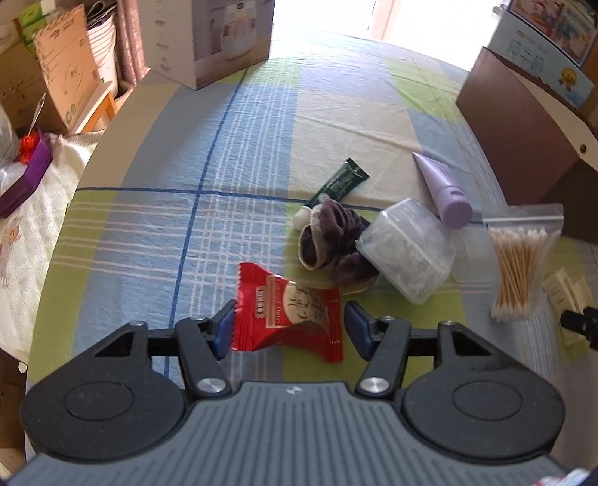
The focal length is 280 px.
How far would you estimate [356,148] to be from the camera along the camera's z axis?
0.264 metres

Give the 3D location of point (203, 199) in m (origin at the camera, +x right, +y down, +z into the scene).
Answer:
(-0.072, -0.031, 0.212)

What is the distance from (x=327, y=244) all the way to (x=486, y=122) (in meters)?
0.325

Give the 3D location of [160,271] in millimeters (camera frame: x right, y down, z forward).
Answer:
(-94, 24, 179)

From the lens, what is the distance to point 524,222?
0.549ft

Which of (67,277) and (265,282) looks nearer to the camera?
(265,282)

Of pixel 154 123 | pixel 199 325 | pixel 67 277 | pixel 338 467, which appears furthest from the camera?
pixel 154 123

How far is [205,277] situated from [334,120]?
0.213m

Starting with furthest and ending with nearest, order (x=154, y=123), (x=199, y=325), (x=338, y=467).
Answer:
1. (x=154, y=123)
2. (x=199, y=325)
3. (x=338, y=467)

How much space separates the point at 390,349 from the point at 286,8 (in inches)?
65.81

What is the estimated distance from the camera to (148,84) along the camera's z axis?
28.6 centimetres

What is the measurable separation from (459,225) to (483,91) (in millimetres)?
259

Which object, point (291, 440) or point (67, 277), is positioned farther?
point (67, 277)

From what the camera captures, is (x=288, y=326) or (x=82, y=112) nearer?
(x=288, y=326)

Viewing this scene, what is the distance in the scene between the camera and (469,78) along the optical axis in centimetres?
31.7

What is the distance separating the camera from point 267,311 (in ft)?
0.431

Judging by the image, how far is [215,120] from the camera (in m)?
0.261

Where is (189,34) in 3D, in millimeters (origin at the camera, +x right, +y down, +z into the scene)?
(-110, -215, 220)

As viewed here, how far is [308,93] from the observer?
0.306m

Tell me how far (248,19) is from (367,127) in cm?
19.8

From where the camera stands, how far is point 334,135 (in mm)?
270

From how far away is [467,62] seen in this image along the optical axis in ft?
4.181

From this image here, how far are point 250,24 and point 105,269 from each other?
314mm
